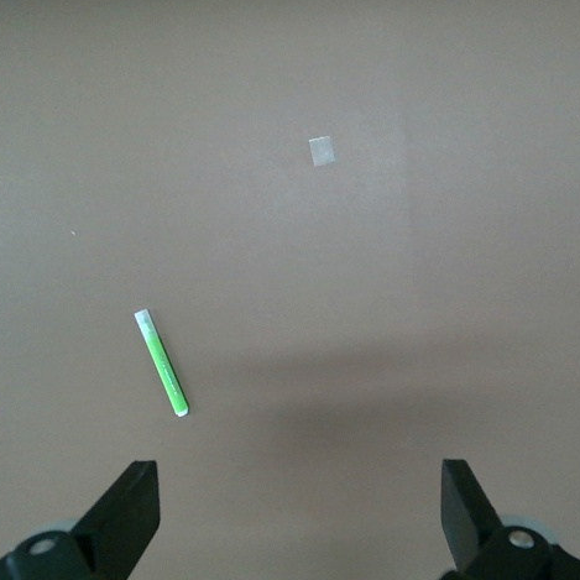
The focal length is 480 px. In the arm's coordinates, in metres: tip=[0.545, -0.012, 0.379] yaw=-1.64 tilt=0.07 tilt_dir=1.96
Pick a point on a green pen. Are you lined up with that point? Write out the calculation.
Green pen: pixel (156, 348)
Going straight down, the gripper lands at: (342, 303)
Offset right in the picture ≈ -0.218 m
Offset up in the picture ≈ -0.049 m
Picture right, in the arm's axes = (cos(yaw), sin(yaw)) = (cos(-1.64), sin(-1.64)) = (-0.069, -0.998)
Picture up, in the arm's axes = (-sin(yaw), cos(yaw)) = (0.998, -0.069)
Move = offset right × picture right + offset up × picture up = -0.218 × (-0.069, -0.998) + (-0.049) × (0.998, -0.069) = (-0.034, 0.221) m
Target = tip + move = (0.545, -0.012) + (-0.034, 0.221) = (0.511, 0.209) m
Distance to move = √((-0.034)² + 0.221²) = 0.224 m
Lined up (within 0.02 m)? 0.224 ≥ 0.02, so no
